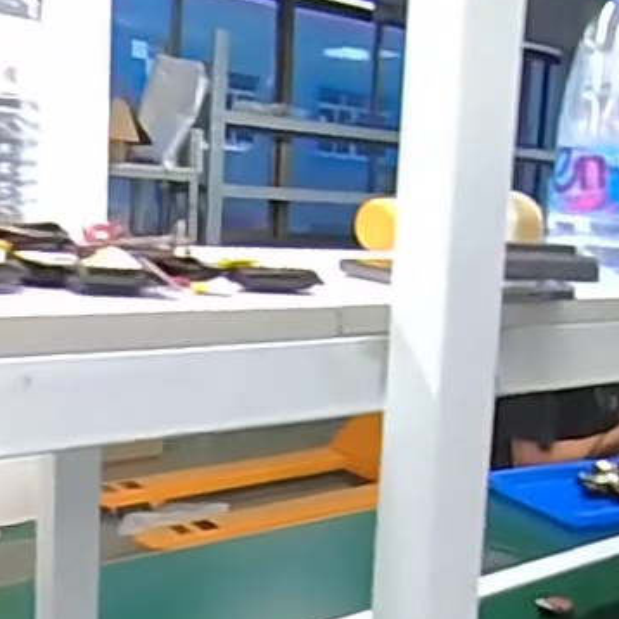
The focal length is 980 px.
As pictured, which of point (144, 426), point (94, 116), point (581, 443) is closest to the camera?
point (144, 426)

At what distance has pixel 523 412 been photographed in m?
1.74

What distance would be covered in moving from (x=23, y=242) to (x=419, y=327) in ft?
0.62

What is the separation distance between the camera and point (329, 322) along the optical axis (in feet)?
1.54

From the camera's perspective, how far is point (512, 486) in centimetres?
146.2

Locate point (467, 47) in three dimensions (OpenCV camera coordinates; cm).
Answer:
(7.2, -11.9, 44.7)

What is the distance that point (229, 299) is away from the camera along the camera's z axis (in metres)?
0.47

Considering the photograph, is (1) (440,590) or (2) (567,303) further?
(2) (567,303)

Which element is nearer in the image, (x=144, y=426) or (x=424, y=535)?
(x=144, y=426)

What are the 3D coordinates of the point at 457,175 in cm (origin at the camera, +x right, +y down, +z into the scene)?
(6.8, -6.2, 45.2)

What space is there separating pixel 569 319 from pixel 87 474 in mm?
445

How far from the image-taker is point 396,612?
0.49 m

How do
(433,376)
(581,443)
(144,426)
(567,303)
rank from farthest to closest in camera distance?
(581,443), (567,303), (433,376), (144,426)

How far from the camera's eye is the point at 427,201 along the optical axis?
0.47 meters

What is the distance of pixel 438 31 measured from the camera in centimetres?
45.6

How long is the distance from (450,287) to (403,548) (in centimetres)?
13.5

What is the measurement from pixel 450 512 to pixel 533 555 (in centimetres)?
91.7

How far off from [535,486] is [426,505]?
40.45 inches

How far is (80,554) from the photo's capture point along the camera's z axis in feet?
2.70

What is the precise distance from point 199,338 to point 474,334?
131 mm

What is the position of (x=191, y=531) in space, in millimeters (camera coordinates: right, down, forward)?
(-311, 586, 2602)

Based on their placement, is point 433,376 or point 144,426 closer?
point 144,426

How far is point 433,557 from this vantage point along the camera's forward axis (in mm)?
478
